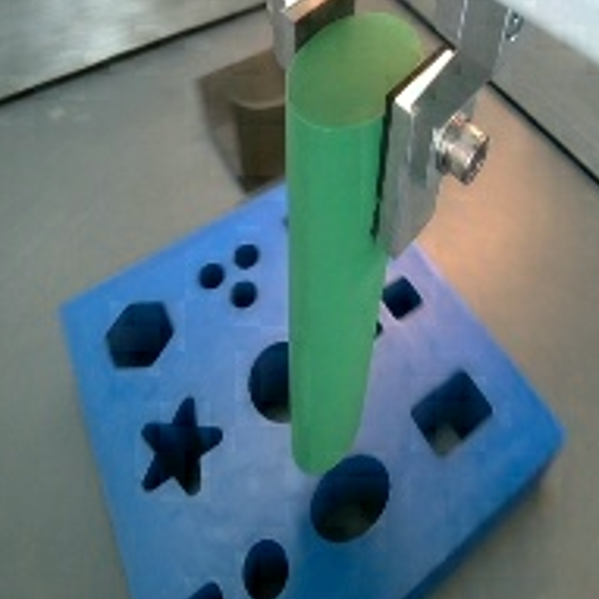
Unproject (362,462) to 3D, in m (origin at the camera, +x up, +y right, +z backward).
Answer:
(-0.069, 0.036, -0.278)

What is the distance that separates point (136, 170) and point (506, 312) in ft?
1.143

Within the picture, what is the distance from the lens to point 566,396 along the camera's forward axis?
339 millimetres

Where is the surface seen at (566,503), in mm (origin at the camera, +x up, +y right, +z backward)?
(-97, 169, -303)

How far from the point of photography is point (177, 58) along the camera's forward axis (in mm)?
574

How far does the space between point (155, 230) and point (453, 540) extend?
0.309 m

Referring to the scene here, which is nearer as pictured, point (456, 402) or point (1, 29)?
point (456, 402)

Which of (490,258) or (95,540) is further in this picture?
(490,258)

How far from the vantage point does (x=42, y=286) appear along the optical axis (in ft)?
1.343

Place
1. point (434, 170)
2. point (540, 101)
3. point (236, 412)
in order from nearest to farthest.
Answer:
point (434, 170)
point (236, 412)
point (540, 101)

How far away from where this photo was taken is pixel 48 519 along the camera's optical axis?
0.316 metres

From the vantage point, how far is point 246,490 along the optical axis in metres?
0.267

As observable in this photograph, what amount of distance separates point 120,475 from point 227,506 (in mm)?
61

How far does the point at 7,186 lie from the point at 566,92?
1.787 feet

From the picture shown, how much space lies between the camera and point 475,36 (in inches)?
3.97

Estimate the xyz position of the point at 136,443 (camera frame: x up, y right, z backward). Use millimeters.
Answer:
(-61, -91, -283)

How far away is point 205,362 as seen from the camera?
1.007ft

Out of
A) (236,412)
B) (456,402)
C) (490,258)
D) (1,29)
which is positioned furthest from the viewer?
(1,29)

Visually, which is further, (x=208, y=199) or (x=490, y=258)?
(x=208, y=199)

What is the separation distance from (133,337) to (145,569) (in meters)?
0.129

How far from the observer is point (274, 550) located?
0.847 ft

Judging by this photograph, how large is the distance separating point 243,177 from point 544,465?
31.2 centimetres

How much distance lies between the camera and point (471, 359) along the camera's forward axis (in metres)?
0.299
